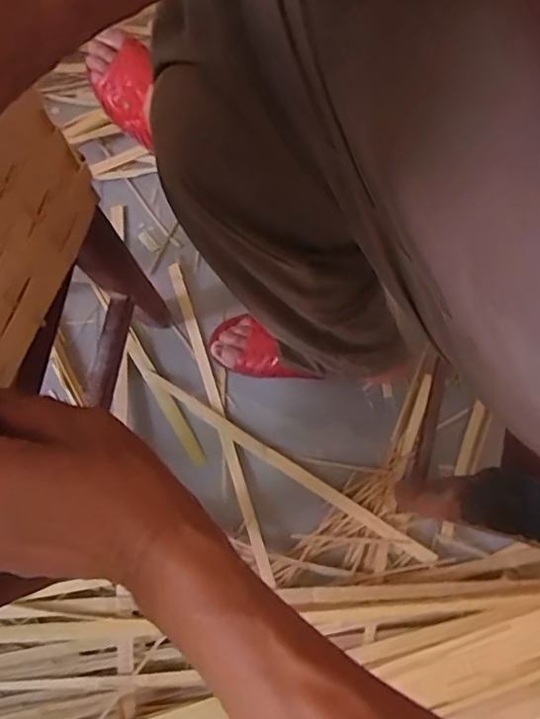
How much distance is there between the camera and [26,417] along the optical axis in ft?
0.93

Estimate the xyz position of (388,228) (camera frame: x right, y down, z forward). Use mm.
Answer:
(61, -67, 293)

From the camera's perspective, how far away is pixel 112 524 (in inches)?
9.78

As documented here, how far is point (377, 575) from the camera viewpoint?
0.67 m

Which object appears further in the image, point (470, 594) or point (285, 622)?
point (470, 594)

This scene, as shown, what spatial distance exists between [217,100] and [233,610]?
0.27 metres

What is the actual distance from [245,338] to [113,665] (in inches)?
15.98

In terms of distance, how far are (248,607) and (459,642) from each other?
0.49 meters

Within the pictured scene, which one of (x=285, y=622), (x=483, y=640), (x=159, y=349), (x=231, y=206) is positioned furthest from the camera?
(x=159, y=349)

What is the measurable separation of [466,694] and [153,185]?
29.10 inches

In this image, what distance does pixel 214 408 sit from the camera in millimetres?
715

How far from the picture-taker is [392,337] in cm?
59.9

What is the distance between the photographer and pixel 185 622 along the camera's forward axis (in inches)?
9.18

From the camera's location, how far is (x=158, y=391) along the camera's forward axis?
72.2 centimetres

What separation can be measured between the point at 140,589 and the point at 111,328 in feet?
1.19

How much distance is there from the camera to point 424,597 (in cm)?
64.0

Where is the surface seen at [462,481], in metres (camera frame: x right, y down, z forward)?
(0.164, 0.104, 0.487)

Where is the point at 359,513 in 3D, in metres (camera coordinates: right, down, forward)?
(0.109, 0.187, 0.693)

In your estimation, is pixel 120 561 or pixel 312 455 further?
pixel 312 455

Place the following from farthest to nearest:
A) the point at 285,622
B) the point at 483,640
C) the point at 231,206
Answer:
the point at 483,640 > the point at 231,206 > the point at 285,622

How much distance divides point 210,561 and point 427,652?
47.9 centimetres

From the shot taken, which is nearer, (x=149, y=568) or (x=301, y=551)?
(x=149, y=568)

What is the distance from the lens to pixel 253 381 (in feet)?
2.37
